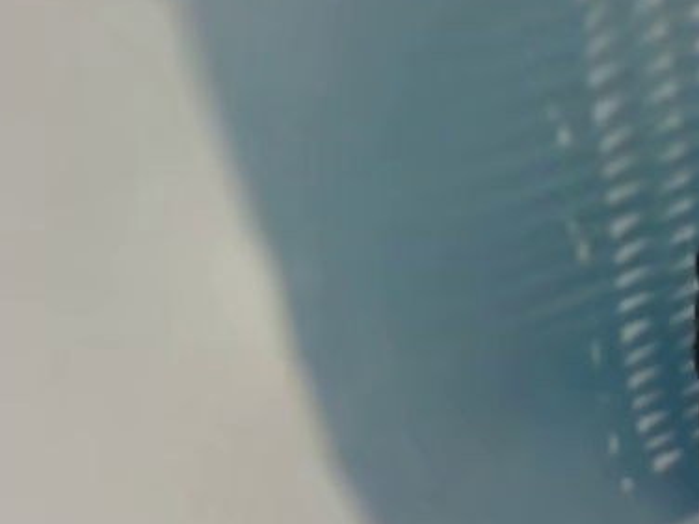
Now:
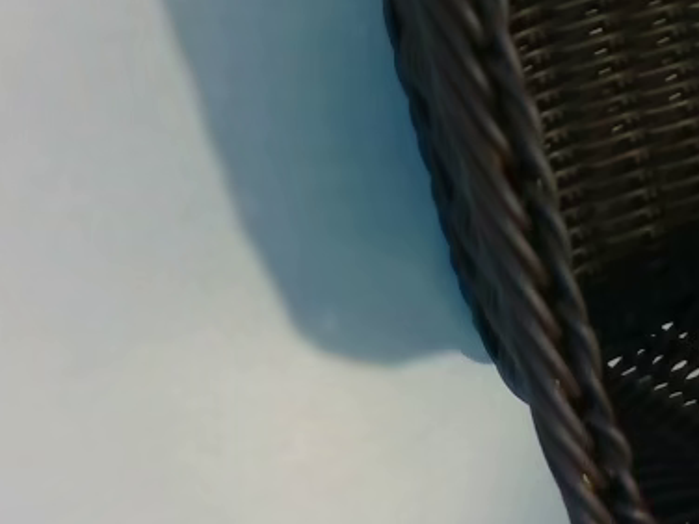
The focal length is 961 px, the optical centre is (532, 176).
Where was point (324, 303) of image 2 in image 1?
[503, 488]
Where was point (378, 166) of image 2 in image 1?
[607, 326]
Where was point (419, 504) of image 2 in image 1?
out of view
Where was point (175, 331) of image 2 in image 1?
out of view
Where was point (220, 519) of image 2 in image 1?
out of view
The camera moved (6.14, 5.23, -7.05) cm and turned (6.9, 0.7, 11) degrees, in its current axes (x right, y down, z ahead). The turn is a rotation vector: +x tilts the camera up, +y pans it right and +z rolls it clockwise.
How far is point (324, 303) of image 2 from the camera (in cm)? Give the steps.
In image 1: (503, 488)
Lens distortion: small
With the camera's turn undone = (503, 488) rotated by (-6.9, -0.7, -11) degrees = (564, 622)
Disparity in y = 622 - 303 = 319 px
Pixels from centre = 622 - 176 = 446 px
Depth = (focal length * move down - pixels from centre * move ahead) / disparity = (961 * 5.23 - 446 * (-7.05)) / 319 = (5026.03 - (-3144.3)) / 319 = 8170.33 / 319 = 25.6 cm
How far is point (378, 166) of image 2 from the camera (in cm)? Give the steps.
In image 1: (607, 326)
Lens distortion: small
With the camera's turn undone = (607, 326) rotated by (-6.9, -0.7, -11) degrees = (636, 430)
Disparity in y = 430 - 166 = 264 px
Pixels from centre = 430 - 176 = 254 px
Depth = (focal length * move down - pixels from centre * move ahead) / disparity = (961 * 5.23 - 254 * (-7.05)) / 264 = (5026.03 - (-1790.7)) / 264 = 6816.73 / 264 = 25.8 cm
